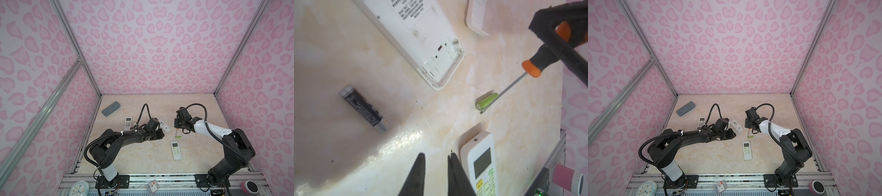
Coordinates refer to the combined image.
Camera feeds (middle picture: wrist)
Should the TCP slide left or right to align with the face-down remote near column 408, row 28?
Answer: left
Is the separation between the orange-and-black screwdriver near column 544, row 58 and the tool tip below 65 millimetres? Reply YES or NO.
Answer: NO
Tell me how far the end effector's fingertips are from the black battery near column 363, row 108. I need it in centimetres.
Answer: 6.2
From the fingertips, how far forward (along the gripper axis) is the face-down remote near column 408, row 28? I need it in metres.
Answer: 0.048
